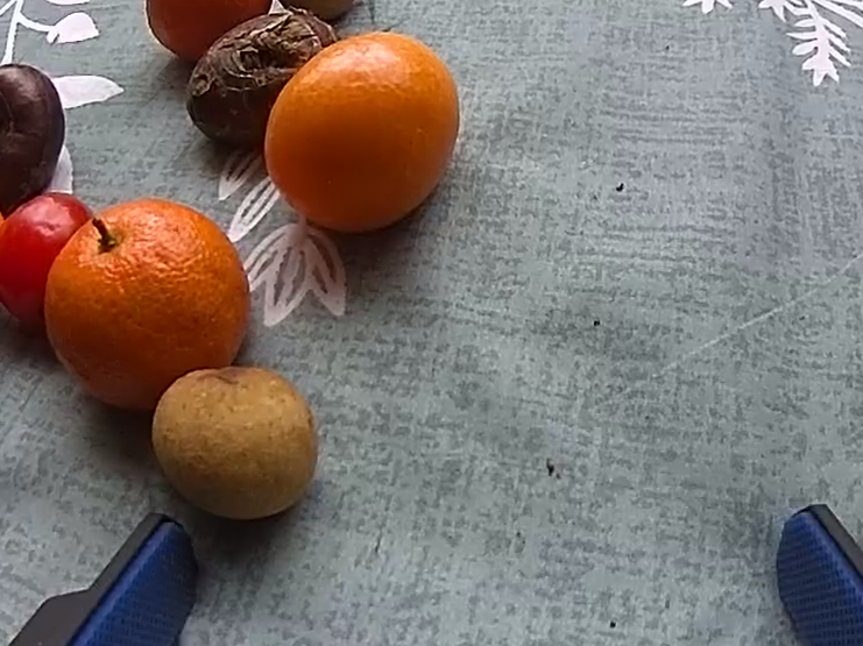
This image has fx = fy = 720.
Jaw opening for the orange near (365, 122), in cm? Looks like 4.2 centimeters.
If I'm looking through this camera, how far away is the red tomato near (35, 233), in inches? 5.1 inches or so.
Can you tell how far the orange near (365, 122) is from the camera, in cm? Approximately 13.0 centimeters.
